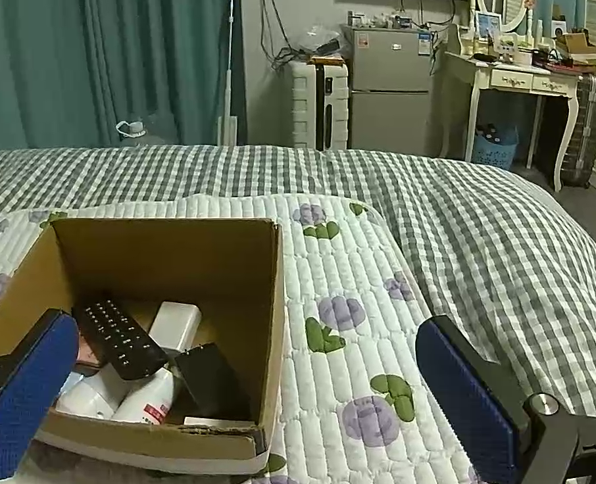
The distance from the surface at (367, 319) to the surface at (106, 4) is 2353 mm.
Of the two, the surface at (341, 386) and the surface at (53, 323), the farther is the surface at (341, 386).
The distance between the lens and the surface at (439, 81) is 2081 mm.
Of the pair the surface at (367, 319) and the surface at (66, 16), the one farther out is the surface at (66, 16).
